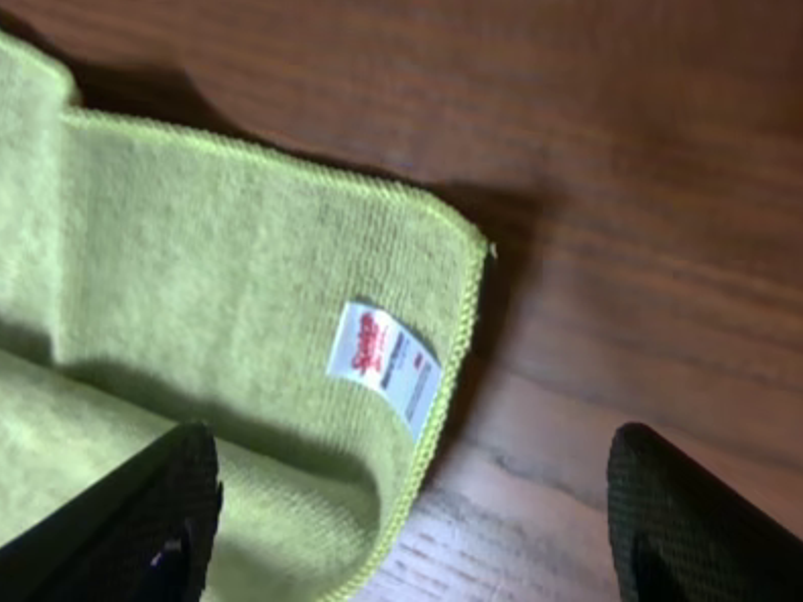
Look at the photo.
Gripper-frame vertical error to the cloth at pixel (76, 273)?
3.4 cm down
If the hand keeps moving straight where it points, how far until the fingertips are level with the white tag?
8.0 cm
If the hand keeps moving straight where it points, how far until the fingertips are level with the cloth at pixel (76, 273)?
12.5 cm
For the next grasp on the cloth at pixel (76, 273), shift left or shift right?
left
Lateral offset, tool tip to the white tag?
0.7 cm left
